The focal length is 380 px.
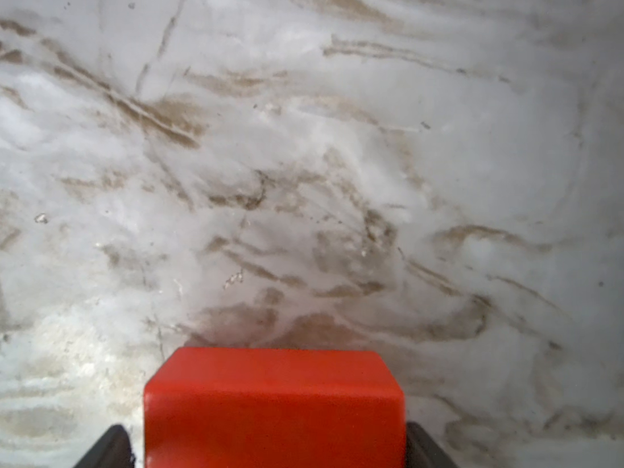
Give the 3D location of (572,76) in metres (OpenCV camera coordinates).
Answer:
(0.073, -0.042, 0.119)

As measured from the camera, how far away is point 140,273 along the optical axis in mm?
114

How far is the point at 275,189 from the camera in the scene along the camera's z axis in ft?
0.379

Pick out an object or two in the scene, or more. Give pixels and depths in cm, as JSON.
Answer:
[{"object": "marble table", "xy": [257, 124], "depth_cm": 11.5}, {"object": "red brick", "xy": [272, 454], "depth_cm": 8.6}]

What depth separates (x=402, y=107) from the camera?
11.7 centimetres

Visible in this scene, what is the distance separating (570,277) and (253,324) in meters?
0.093

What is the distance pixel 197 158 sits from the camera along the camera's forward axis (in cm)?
11.4

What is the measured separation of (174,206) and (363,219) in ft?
0.190

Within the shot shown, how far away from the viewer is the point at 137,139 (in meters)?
0.113

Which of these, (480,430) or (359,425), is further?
(480,430)

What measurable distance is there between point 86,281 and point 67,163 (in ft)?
0.117

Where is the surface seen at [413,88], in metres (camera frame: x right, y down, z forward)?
(0.029, -0.040, 0.117)

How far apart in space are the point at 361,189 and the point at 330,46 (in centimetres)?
4.1

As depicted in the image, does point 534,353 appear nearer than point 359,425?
No

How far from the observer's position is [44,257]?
0.112 m

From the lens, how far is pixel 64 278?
0.113 metres

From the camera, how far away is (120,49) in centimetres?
11.2
